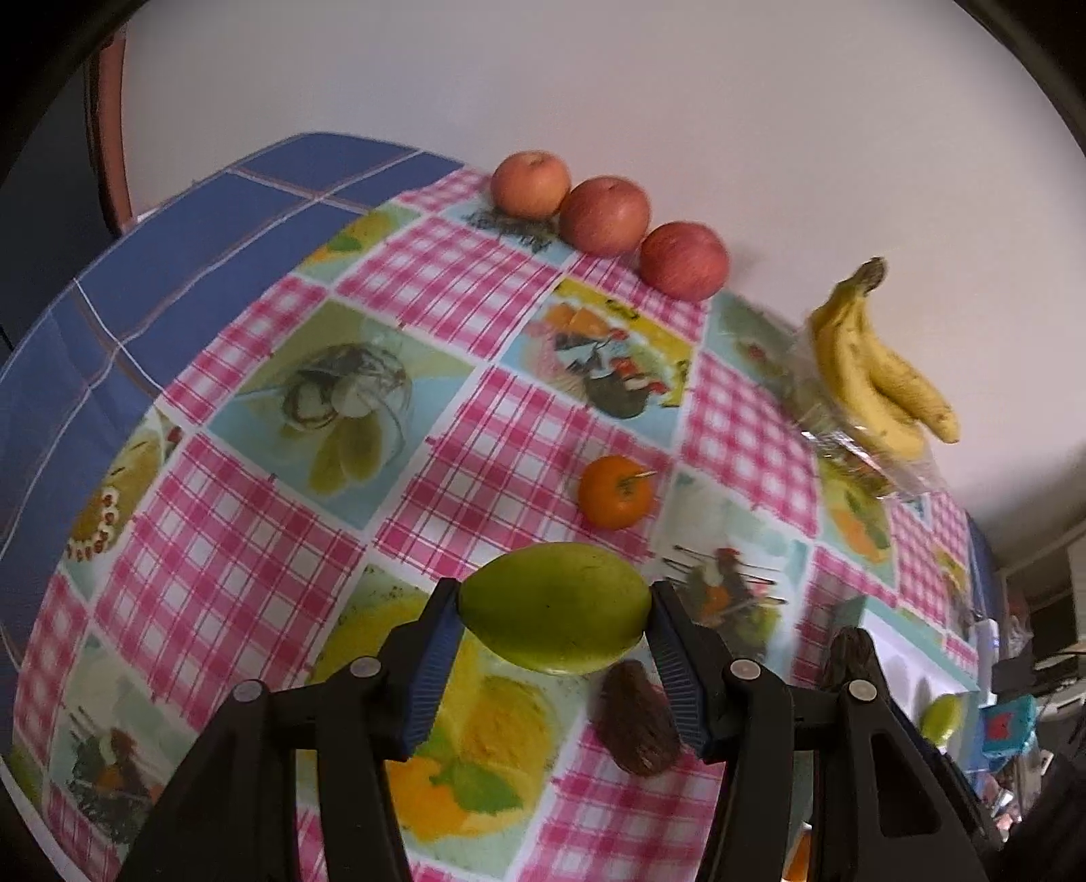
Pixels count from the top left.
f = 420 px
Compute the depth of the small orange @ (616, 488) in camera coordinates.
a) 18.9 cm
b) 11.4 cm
a
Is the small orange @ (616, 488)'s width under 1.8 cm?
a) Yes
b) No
b
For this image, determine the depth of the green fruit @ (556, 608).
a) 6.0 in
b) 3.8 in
b
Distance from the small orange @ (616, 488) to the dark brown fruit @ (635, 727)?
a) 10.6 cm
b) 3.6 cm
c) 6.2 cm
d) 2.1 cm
a
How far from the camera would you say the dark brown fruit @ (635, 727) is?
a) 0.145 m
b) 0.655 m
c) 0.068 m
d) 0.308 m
a
